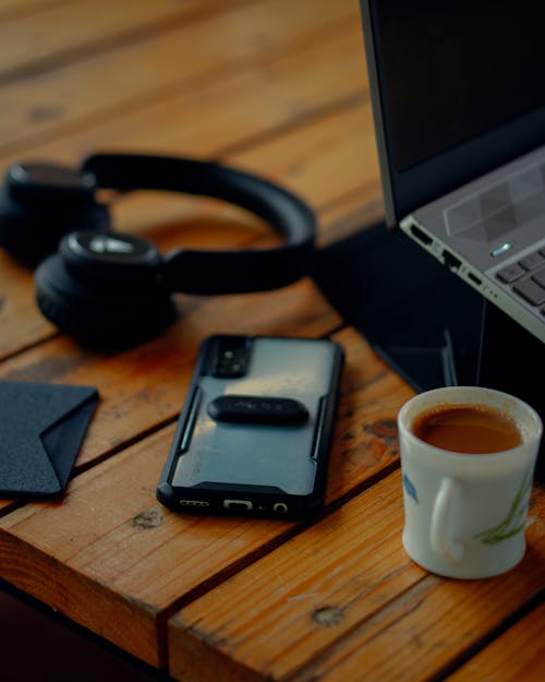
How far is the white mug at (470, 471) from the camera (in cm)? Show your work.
Opposite edges: (470, 387), (470, 579)
Real size parallel to the image plane: about 8.9 cm
Size in pixels = 579 - 387 = 192 px
Focal length: about 1970 px
Distance from the camera = focal length * real size / size in pixels = 1970 * 8.9 / 192 = 91.3 cm
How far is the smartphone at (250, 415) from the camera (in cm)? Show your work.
Opposite edges: (158, 499), (338, 344)
Real size parallel to the image plane: about 12.2 cm
Size in pixels = sqrt((338 - 158)^2 + (499 - 344)^2) = 238 px
Distance from the camera = focal length * real size / size in pixels = 1970 * 12.2 / 238 = 101.0 cm
